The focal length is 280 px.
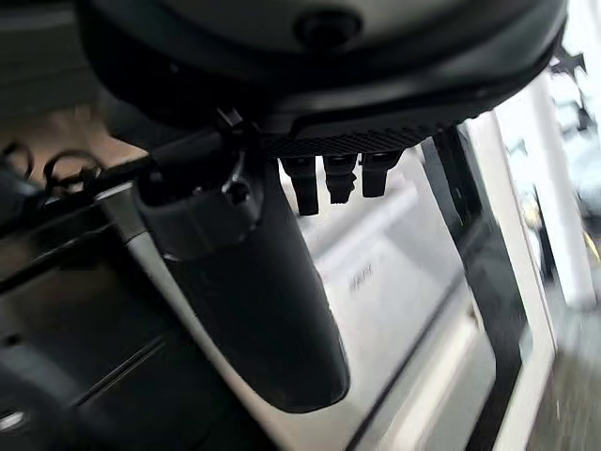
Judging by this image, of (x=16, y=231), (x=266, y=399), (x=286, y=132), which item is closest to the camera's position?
(x=286, y=132)

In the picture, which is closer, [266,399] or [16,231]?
[266,399]

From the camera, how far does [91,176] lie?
15.5 cm

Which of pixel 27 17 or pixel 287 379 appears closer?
pixel 287 379

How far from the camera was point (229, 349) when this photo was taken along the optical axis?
76 millimetres

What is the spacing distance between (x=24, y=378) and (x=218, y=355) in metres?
0.10

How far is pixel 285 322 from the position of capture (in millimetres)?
74

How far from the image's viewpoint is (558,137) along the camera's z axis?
603 mm

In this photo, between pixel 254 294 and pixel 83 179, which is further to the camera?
pixel 83 179

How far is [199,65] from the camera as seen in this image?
4.4 cm

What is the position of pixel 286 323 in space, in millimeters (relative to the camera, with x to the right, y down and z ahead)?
(-3, 23, 74)

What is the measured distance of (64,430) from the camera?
0.15 meters

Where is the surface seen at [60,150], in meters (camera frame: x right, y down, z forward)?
(-0.124, -0.044, 0.147)

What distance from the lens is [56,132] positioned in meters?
0.14

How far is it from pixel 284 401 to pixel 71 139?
0.17 m

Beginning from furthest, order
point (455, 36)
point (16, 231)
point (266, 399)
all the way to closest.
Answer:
point (16, 231), point (266, 399), point (455, 36)

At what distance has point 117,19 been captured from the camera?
0.130ft

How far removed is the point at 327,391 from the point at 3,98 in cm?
18.1

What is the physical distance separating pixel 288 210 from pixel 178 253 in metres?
0.03

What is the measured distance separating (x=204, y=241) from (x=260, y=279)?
16mm

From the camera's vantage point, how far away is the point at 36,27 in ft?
0.40

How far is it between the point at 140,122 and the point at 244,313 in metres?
0.05

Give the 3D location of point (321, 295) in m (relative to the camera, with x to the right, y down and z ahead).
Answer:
(0.006, 0.018, 0.084)
